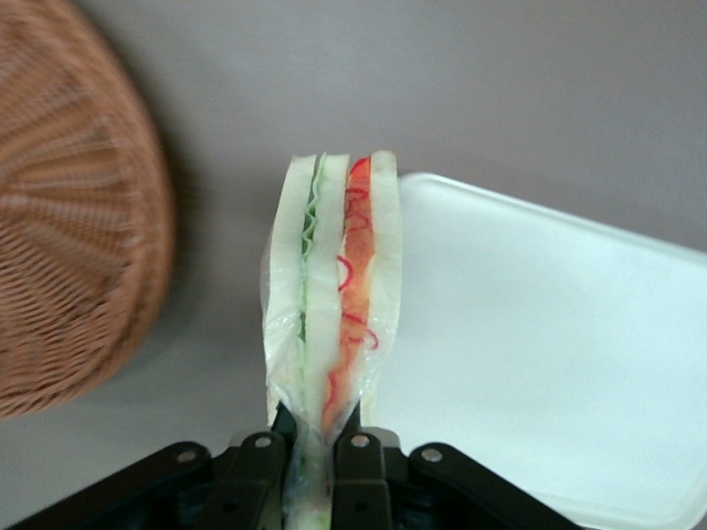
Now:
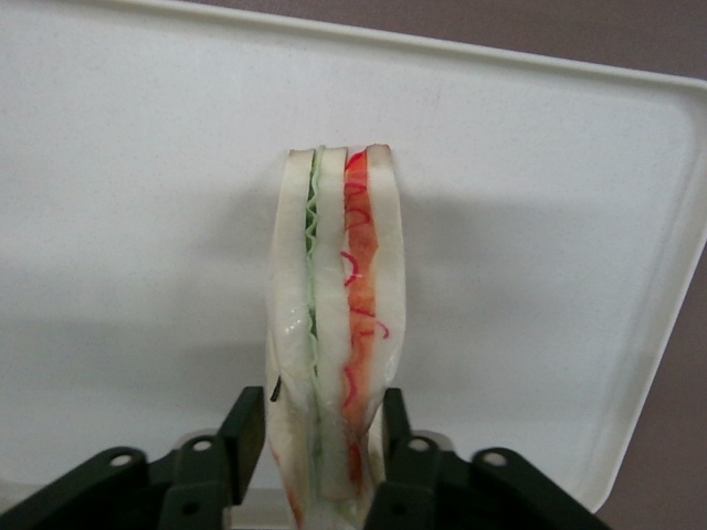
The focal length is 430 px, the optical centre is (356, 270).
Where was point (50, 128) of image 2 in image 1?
[450, 253]
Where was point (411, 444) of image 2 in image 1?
on the gripper
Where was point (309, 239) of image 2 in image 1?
moved
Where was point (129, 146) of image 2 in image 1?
[489, 269]
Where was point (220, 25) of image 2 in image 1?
[565, 215]
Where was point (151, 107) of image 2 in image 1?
[510, 251]
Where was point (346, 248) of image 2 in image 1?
moved
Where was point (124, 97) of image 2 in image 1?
[498, 243]
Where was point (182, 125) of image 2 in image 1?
[523, 262]
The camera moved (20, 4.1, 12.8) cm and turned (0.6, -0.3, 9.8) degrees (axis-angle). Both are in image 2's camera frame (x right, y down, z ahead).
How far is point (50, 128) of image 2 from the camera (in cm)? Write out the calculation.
In image 1: (450, 253)
Lens distortion: small
Without the rotation = (450, 253) rotated by (-0.6, 0.3, -9.8) degrees = (448, 242)
Disparity in x = 448 − 50 = 398 px
Pixels from centre = 448 − 356 = 92 px
Depth = (focal length × move right − pixels from centre × move ahead) / disparity = (430 × 20 − 92 × 12.8) / 398 = (8600 − 1177.6) / 398 = 7422.4 / 398 = 18.6 cm
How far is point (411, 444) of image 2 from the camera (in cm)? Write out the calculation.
In image 1: it moves with the camera, so can't triangulate
Depth ≈ 11.5 cm
